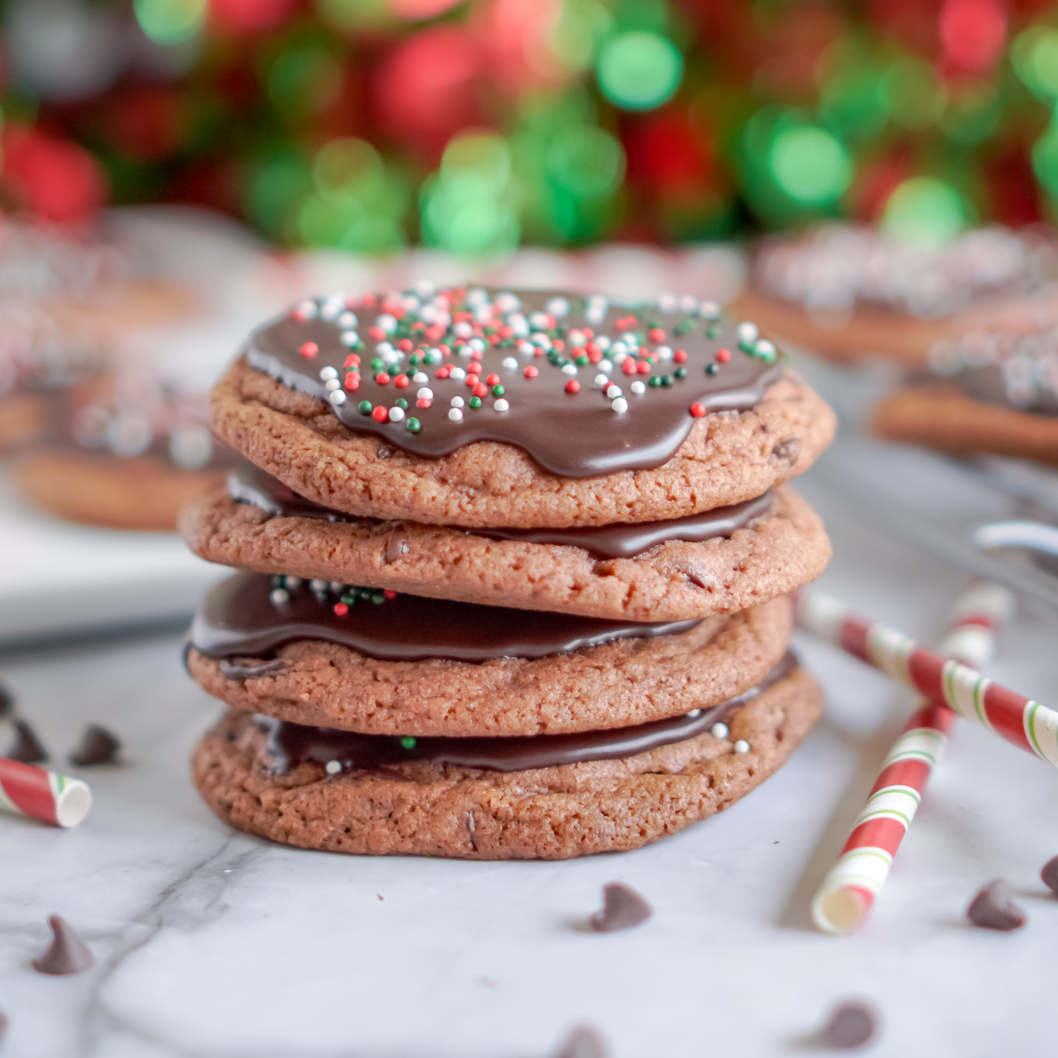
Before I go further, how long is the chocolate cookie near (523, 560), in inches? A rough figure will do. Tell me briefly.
Probably 3 in.
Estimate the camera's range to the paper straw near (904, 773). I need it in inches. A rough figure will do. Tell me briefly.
Roughly 8 in.
